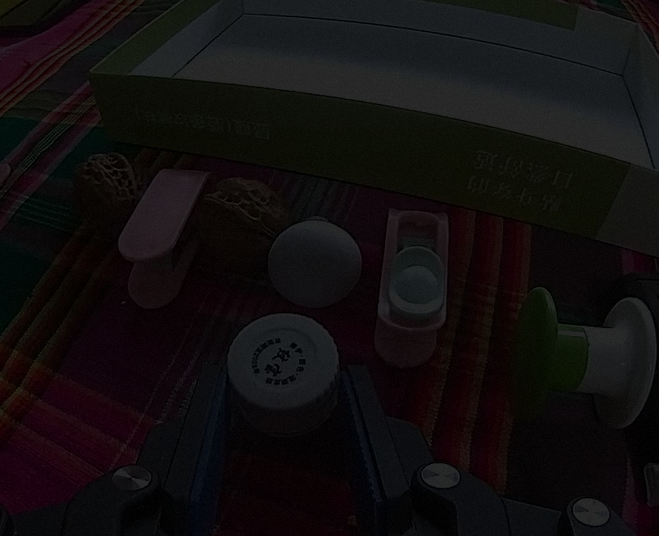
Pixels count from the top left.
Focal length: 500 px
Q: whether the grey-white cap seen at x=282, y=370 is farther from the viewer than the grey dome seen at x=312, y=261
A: nope
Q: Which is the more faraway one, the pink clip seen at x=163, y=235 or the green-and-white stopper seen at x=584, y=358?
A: the pink clip
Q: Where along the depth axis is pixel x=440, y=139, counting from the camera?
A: 153 millimeters
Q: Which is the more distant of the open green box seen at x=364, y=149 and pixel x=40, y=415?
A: the open green box seen at x=364, y=149
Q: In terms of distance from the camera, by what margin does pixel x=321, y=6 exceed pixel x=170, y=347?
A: 131 millimeters
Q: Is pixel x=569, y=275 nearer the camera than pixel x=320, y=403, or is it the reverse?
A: pixel x=320, y=403
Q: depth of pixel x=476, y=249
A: 163 millimeters
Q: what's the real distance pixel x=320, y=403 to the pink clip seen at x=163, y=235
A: 65 millimeters
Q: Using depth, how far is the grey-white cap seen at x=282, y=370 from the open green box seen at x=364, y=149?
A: 85 millimeters
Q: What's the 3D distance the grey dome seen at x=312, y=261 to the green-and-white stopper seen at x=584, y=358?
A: 75 millimeters
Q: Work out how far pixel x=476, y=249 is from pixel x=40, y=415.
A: 145 millimeters
